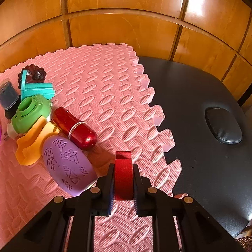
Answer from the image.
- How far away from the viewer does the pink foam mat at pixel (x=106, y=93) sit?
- 19.2 centimeters
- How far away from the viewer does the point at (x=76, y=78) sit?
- 21.0 centimeters
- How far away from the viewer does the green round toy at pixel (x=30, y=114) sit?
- 11.4 centimeters
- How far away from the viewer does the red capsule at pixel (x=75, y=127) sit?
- 12.1 centimeters
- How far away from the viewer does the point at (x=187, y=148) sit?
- 16.8 centimeters
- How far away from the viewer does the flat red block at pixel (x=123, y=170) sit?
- 10.2 centimeters
